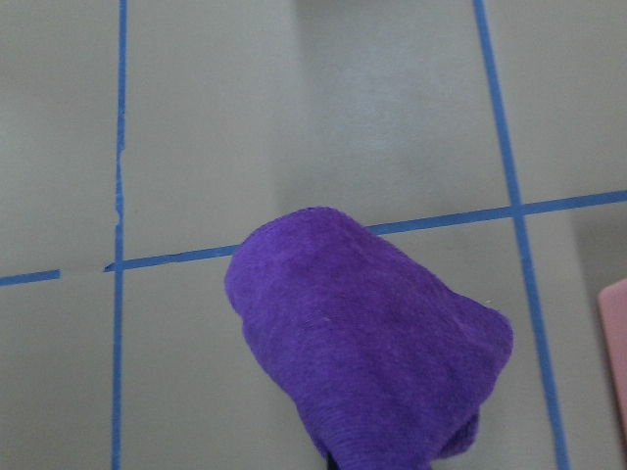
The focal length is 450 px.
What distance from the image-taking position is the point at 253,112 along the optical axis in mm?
503

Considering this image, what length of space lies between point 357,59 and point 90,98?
1.044 feet

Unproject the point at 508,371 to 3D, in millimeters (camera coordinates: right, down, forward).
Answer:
(173, 123, 404)

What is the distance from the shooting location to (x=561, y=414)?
0.390 meters

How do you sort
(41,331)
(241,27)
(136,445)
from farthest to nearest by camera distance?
(241,27) > (41,331) > (136,445)

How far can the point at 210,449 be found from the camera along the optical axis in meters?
0.428

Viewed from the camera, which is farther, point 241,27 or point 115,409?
point 241,27

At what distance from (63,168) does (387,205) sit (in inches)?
14.65

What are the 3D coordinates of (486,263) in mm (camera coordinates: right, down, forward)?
(163, 29, 430)

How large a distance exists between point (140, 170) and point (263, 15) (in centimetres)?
23.0

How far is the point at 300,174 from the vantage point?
47.8 centimetres

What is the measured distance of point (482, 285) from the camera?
0.426m

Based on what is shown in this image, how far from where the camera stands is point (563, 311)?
410 millimetres

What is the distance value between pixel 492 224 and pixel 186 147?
1.092 feet

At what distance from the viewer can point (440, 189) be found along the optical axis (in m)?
0.452

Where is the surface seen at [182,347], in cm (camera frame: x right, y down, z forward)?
(-13.2, 11.4, 45.4)

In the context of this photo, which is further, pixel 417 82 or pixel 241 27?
pixel 241 27

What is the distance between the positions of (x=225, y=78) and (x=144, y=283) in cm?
24.6

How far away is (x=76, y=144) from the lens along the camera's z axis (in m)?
0.527

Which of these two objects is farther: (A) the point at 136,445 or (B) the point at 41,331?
(B) the point at 41,331

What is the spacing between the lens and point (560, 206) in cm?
43.1

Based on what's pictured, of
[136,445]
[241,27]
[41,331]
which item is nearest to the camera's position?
[136,445]

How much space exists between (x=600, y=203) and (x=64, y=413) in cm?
56.4
